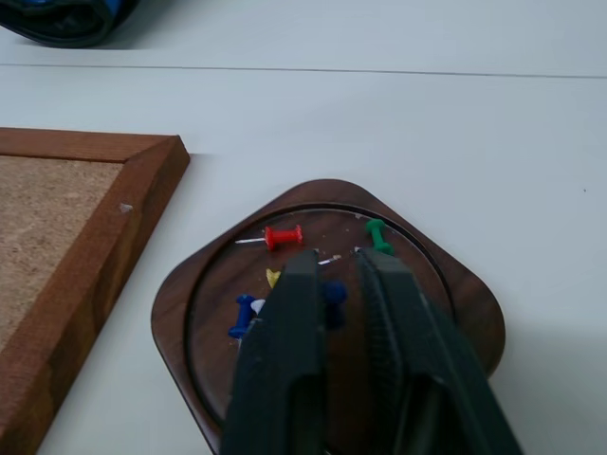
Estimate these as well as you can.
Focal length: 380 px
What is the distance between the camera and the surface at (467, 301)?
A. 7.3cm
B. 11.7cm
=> B. 11.7cm
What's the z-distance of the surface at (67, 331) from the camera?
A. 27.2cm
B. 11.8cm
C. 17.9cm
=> B. 11.8cm
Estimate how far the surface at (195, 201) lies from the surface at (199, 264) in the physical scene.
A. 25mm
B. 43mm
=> B. 43mm
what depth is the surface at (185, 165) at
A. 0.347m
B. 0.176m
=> B. 0.176m
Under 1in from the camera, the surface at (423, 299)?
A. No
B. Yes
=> A. No
